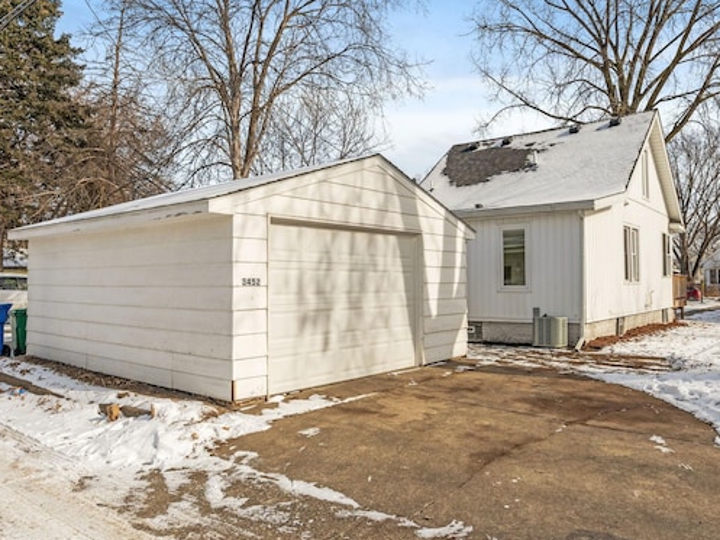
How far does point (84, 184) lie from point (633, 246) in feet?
57.8

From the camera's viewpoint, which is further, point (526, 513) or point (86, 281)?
point (86, 281)

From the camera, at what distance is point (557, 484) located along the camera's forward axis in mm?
3822

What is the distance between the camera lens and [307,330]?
7.07 meters

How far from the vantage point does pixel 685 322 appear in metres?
17.2

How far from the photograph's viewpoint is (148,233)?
7.40 m

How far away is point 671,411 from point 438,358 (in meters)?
3.99

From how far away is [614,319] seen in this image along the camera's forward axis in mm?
12501

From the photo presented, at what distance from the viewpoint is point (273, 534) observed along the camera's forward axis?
328 cm

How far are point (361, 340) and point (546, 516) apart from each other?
4679 millimetres

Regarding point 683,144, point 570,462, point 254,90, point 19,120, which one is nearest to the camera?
point 570,462

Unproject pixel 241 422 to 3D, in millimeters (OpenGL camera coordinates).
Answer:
(-1212, -1569, -5621)

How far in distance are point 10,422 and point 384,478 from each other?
15.6ft

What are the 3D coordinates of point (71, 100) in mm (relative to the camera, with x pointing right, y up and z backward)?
(-12161, 7176, -23933)

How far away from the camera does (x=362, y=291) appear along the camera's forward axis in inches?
309

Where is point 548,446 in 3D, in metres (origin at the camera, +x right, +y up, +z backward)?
(1.69, -1.58, -4.68)

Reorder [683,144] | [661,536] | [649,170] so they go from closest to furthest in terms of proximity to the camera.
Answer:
[661,536], [649,170], [683,144]

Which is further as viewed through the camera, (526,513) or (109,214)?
(109,214)

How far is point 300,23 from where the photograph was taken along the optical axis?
1745cm

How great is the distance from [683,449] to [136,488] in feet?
14.8

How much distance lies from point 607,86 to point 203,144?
17074 mm

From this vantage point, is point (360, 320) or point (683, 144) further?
point (683, 144)

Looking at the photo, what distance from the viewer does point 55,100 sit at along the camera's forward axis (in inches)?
958
